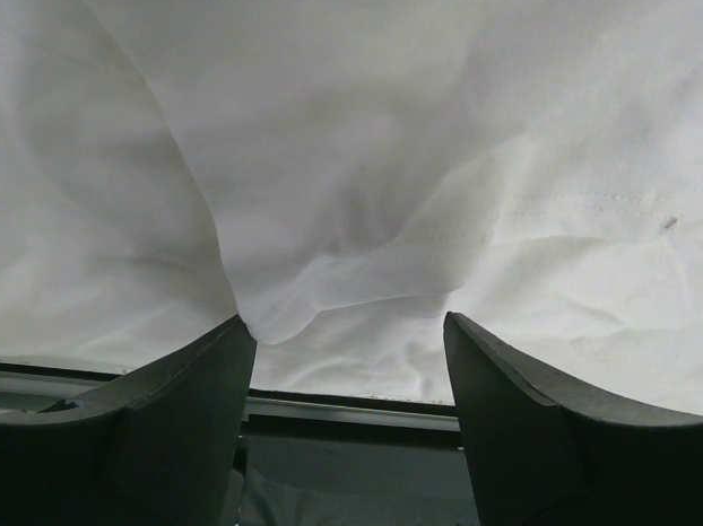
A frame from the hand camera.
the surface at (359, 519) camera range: 0.232 metres.
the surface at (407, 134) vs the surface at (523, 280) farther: The surface at (523, 280).
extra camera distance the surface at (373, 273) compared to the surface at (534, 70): 0.033 metres.
